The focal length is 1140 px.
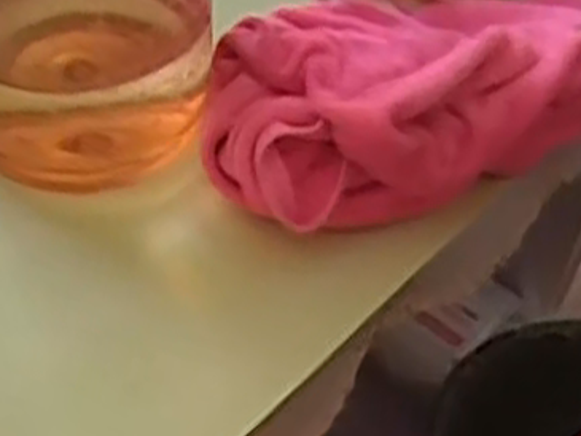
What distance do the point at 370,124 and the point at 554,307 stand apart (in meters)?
0.503

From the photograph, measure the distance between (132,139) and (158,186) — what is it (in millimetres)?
37

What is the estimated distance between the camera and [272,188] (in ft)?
1.615

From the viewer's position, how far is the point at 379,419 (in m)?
0.862

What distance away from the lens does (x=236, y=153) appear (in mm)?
508

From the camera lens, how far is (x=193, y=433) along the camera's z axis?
1.527 ft

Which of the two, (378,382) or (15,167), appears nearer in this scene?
(15,167)

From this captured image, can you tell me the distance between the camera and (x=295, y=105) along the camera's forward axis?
511 millimetres

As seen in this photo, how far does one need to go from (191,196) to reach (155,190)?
0.057 feet

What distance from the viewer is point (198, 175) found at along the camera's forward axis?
0.525 m

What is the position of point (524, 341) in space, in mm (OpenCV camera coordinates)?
(152, 80, 764)

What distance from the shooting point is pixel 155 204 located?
52.2cm

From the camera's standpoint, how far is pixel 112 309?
0.498 m

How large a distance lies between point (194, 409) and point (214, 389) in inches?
0.47

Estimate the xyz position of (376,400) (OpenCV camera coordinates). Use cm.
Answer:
(6.2, 13.4, 86.0)

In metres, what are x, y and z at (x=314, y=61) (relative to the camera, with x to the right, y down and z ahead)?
(0.011, -0.073, 0.527)

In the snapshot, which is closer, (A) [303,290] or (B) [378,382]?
(A) [303,290]

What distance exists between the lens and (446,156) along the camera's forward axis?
1.643 ft

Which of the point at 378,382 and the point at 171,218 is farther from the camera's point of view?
the point at 378,382

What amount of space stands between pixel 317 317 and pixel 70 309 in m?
0.108

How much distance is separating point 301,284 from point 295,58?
108 millimetres
